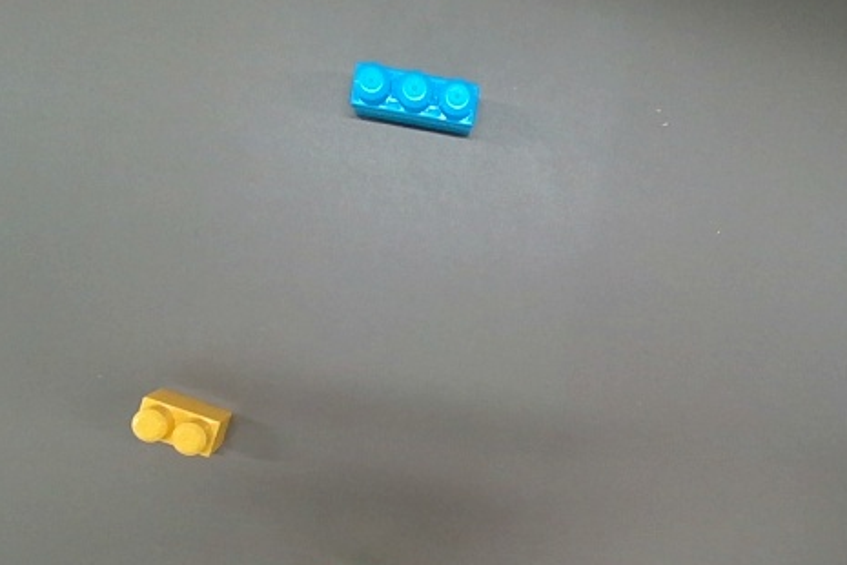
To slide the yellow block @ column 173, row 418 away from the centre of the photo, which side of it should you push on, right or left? right
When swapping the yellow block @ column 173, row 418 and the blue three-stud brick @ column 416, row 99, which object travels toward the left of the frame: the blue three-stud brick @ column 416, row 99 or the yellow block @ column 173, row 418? the blue three-stud brick
